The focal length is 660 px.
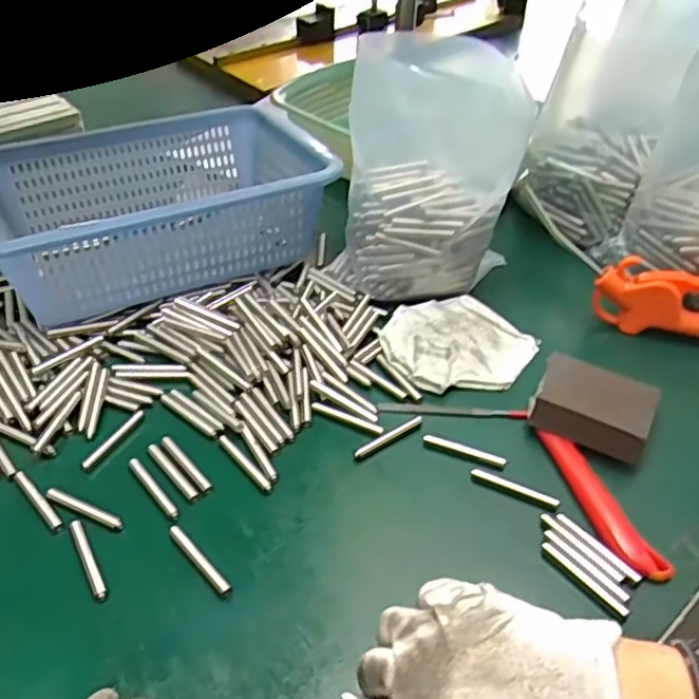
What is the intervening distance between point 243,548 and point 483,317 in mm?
290

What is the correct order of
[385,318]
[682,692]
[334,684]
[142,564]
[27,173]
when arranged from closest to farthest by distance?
[682,692]
[334,684]
[142,564]
[385,318]
[27,173]

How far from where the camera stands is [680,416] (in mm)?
502

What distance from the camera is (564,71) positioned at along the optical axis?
591 millimetres

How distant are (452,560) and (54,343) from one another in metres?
0.355

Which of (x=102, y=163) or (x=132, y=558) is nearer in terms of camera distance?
(x=132, y=558)

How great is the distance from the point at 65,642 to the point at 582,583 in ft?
0.972

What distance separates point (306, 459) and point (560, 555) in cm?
17.5

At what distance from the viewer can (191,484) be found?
443 millimetres

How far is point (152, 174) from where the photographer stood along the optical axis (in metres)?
0.713

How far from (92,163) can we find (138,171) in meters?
0.046

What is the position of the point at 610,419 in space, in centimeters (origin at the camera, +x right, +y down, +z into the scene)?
(17.5, 4.7, 44.4)

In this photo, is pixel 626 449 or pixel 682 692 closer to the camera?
pixel 682 692

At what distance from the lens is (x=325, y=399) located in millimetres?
504

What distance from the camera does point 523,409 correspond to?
19.42 inches

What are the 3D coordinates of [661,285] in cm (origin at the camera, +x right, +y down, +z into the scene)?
(25.5, -5.2, 54.3)

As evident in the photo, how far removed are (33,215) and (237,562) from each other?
1.468 feet

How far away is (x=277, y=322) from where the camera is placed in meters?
0.544

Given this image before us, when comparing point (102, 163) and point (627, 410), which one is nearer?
point (627, 410)

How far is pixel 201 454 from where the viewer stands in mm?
465

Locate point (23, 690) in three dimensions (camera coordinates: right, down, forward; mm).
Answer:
(-170, 178, 348)

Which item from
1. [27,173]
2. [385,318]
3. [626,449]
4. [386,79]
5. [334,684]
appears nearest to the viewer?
[334,684]

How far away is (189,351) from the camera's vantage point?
0.535 meters
